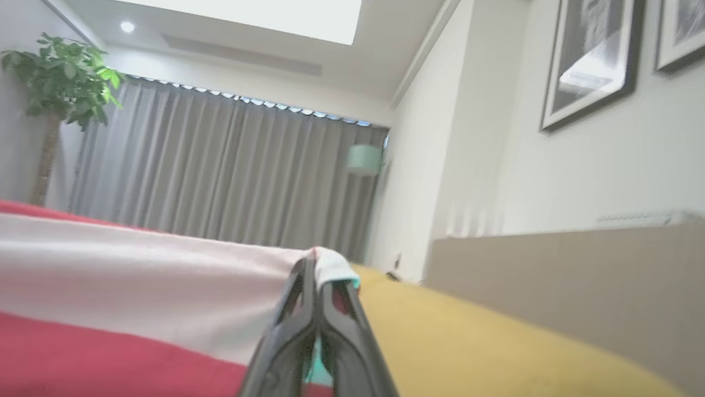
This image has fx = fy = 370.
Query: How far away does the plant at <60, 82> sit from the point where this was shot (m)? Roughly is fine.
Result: 2.59 m
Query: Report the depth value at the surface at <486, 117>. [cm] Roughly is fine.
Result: 185 cm
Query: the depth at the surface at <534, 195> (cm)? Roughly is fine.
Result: 150 cm
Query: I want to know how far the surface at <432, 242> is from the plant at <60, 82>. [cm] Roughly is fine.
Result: 288 cm
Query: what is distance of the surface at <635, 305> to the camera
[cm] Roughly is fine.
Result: 63 cm
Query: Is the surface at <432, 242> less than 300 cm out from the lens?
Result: yes
